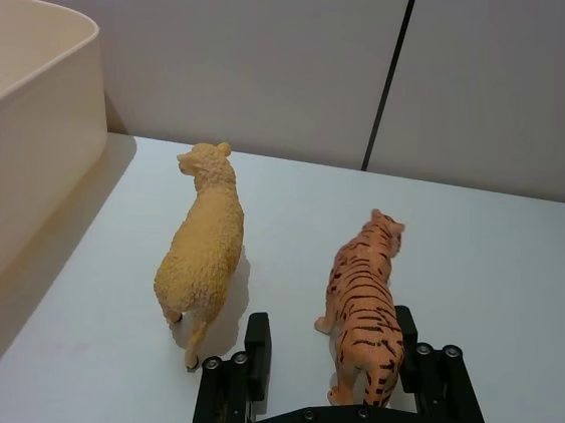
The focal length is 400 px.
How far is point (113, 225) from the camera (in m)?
0.222
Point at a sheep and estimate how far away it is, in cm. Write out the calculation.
Position in the image: (201, 251)
Edge pixels: (169, 250), (238, 262)
Size in the image = sqrt((238 - 169)**2 + (262 - 250)**2) = 70 px
Real size ~ 2.7 cm
Distance from the camera = focal length * real size / size in the image = 400 * 2.7 / 70 = 15.4 cm
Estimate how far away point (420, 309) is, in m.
0.225
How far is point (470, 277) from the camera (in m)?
0.253
